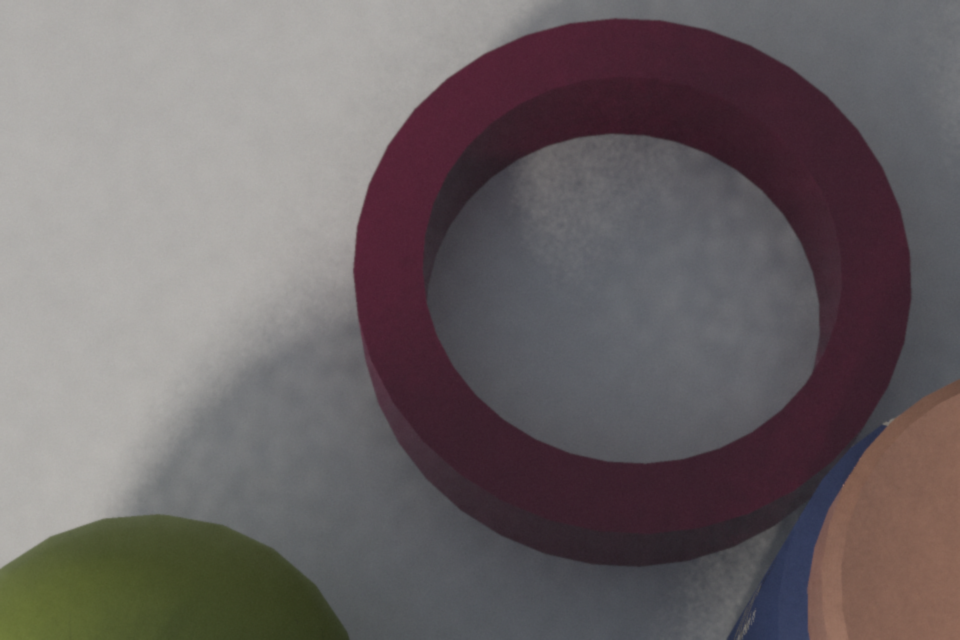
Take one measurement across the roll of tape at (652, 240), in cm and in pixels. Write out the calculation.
True size: about 10.3 cm
Edge pixels: (482, 523), (766, 54)
Size in pixels = sqrt((766 - 482)^2 + (523 - 54)^2) = 548 px
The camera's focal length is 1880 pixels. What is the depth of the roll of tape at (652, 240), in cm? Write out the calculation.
Depth = focal length * true size / size in pixels = 1880 * 10.3 / 548 = 35.3 cm
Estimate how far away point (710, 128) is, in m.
0.365
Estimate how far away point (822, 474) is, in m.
0.333
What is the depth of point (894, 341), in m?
0.335
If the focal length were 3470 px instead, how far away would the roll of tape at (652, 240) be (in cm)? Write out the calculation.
Depth = focal length * true size / size in pixels = 3470 * 10.3 / 548 = 65.2 cm
